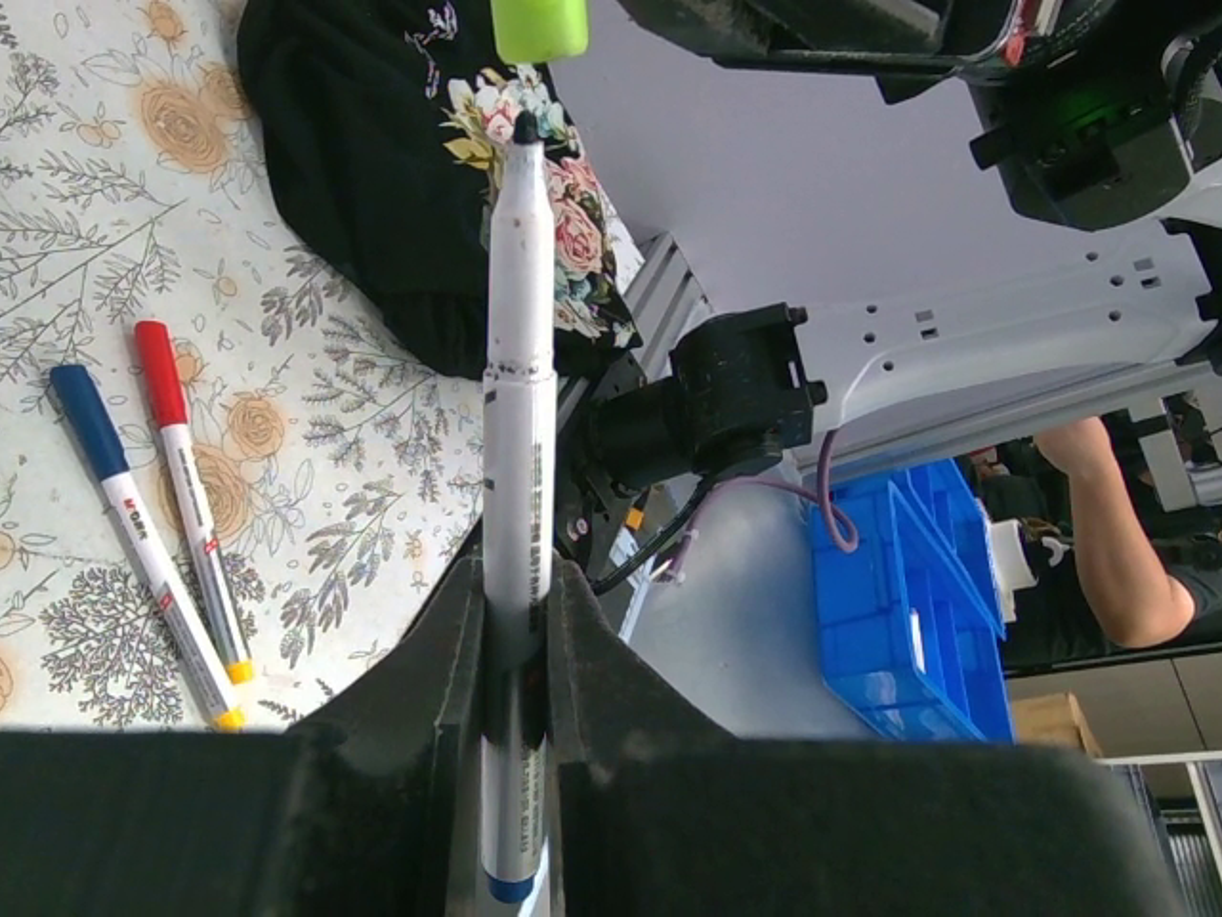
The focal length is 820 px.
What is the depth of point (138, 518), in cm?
28.8
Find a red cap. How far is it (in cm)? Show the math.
Location: (153, 339)
Edges: (149, 321), (172, 424)
Span in the image = √((172 − 149)² + (424 − 321)²) = 106 px
True span ≈ 4.1 cm
Depth = focal length × true span ÷ span in the image = 820 × 4.1 ÷ 106 = 31.7 cm
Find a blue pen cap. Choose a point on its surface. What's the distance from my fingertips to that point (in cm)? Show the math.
Where the fingertips would meet: pixel (516, 574), depth ≈ 14.9 cm
Blue pen cap: pixel (69, 377), depth ≈ 28.3 cm
Forward = object depth − fingertip depth = 28.3 − 14.9 = 13.4 cm
Right of the fingertips ≈ -15.7 cm
Down from the fingertips ≈ -5.0 cm
Distance = √(forward² + right² + down²) = √(13.4² + (-15.7)² + (-5.0)²) = 21.2 cm
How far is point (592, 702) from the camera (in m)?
0.082
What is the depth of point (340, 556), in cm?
36.4
